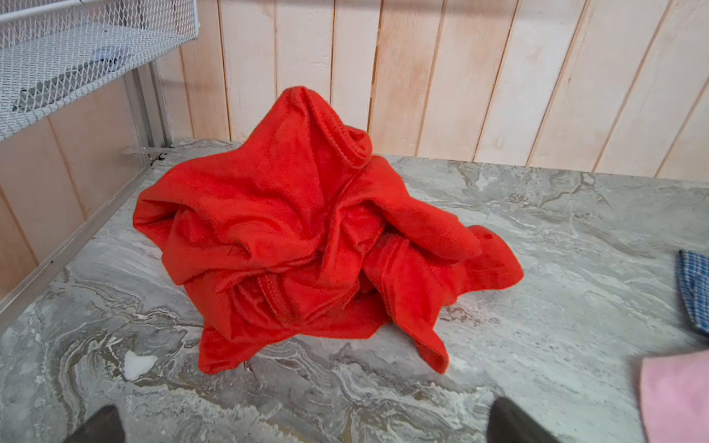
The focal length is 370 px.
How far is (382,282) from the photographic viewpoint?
0.21 m

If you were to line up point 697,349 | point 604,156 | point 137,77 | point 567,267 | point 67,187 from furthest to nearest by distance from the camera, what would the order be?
point 604,156 > point 137,77 > point 67,187 > point 567,267 > point 697,349

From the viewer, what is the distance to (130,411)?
0.647ft

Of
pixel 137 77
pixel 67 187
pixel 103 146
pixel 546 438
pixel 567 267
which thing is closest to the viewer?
pixel 546 438

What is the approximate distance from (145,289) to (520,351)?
267 millimetres

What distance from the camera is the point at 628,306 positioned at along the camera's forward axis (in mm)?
299

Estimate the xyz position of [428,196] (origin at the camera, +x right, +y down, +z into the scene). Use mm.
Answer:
(73, -24, 392)

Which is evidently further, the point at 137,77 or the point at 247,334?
the point at 137,77

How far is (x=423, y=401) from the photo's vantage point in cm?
22.4

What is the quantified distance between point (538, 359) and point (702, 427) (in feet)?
0.25

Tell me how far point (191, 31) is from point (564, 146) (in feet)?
1.41

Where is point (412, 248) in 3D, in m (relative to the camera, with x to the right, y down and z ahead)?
(0.032, 0.015, 0.224)

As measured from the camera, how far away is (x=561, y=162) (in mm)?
480

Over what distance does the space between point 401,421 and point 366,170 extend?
13.2 centimetres

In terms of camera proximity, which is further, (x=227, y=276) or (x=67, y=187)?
(x=67, y=187)

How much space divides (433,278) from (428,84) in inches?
10.93

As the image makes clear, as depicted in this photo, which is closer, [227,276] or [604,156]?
[227,276]

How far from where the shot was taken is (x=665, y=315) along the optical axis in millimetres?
296

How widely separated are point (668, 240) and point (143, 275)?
0.45 metres

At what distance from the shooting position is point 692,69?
1.385 feet

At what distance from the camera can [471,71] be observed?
1.416ft

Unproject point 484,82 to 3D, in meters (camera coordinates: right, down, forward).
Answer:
(0.144, -0.149, 0.436)

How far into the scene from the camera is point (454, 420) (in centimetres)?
21.8
